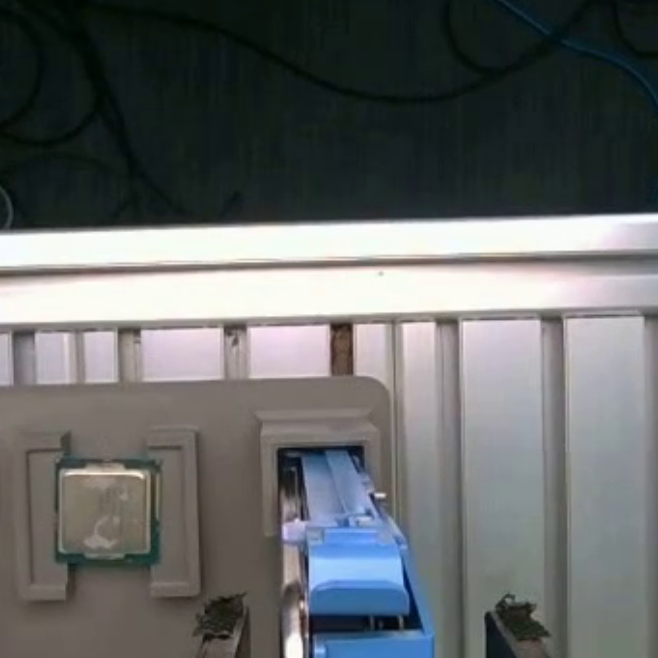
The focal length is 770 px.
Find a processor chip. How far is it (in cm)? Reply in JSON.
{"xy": [105, 496], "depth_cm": 26.5}
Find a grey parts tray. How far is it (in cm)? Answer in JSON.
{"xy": [70, 631], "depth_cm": 27.8}
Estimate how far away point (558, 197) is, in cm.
108.4
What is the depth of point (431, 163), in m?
1.079
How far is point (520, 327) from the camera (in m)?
0.286
